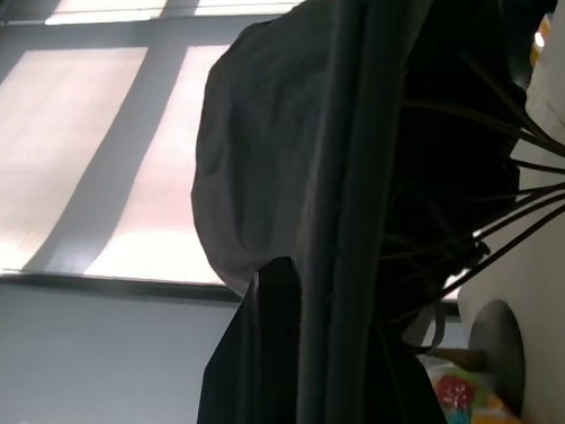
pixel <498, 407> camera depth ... 53.0 centimetres
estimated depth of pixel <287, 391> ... 6.5 centimetres
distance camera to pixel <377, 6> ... 6.0 centimetres
